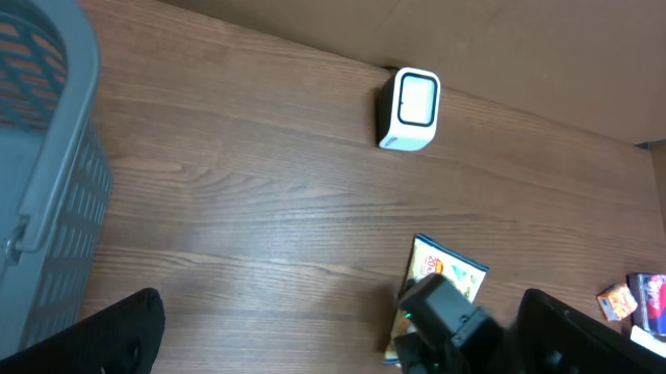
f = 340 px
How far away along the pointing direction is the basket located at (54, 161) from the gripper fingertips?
4.3 inches or so.
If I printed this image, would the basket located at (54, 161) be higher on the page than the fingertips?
Yes.
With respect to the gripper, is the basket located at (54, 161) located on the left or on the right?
Left for the basket located at (54, 161).
